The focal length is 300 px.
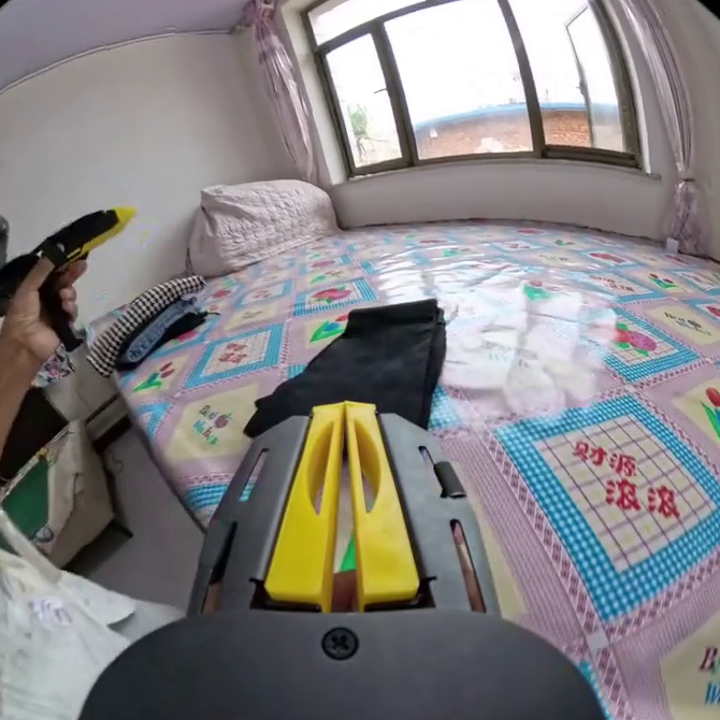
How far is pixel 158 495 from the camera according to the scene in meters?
1.123

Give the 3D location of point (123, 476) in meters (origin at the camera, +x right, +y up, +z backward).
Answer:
(-1.286, -0.572, -1.245)

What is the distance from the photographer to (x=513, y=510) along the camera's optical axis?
233 mm

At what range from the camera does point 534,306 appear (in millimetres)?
558

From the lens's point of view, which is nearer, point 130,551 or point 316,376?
point 316,376

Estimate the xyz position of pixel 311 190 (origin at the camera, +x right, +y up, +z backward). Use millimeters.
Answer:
(-263, 969, -1600)

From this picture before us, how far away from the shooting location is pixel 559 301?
566 mm

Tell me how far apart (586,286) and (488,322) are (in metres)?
0.352

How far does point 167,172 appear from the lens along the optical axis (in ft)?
4.407

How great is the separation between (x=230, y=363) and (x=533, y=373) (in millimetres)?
543

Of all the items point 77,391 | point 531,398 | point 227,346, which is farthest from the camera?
point 77,391

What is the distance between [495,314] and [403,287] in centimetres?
25.8

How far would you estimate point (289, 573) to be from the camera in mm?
56

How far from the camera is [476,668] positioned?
3.2cm

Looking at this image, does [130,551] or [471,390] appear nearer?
[471,390]

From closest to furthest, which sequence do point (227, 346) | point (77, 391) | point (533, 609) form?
point (533, 609), point (227, 346), point (77, 391)

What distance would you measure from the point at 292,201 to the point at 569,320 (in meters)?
1.483

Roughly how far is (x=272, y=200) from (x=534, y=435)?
161.9 centimetres

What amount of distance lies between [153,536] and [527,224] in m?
2.198

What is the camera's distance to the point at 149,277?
1.466 meters

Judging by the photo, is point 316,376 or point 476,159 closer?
point 316,376

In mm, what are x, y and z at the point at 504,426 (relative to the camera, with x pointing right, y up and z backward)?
(166, -70, -320)

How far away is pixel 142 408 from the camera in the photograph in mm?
528
